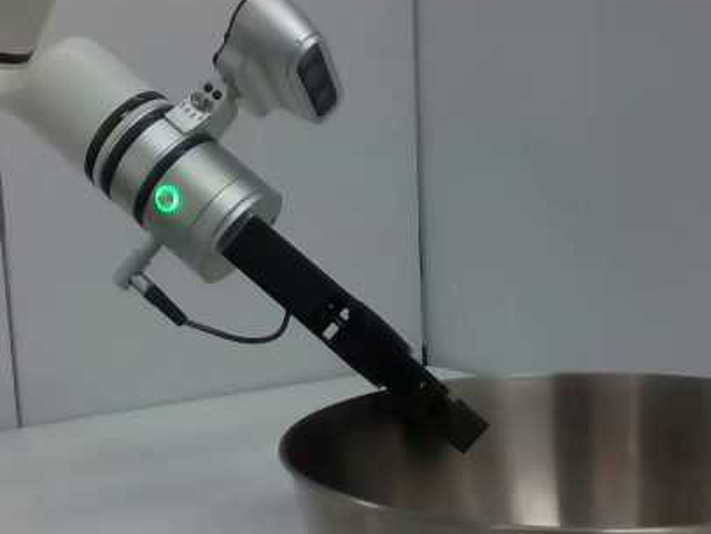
### Could you check which is nearer to the camera, the spot at pixel column 657, row 23 or the spot at pixel column 564, row 328?
It looks like the spot at pixel column 657, row 23 is nearer.

### Where along the depth axis is the spot at pixel column 461, row 480, counting from the camera?
The spot at pixel column 461, row 480 sits about 50.5 cm away.

### Find the distance between the spot at pixel column 119, row 435 and the camera.
78.9 cm, roughly.

### Estimate how far from the lens the spot at pixel column 27, row 412 is.
Looks like 81.4 cm.

### Compute the norm of the vector from the spot at pixel column 657, row 23 to the spot at pixel column 41, row 358.
That's roughly 51.0 cm.

### From where this photo was taken, how far away is the spot at pixel column 114, row 400?
The spot at pixel column 114, row 400 sits about 84.9 cm away.

### Let me know the depth of the spot at pixel column 41, row 358.
It's 81.5 cm away.

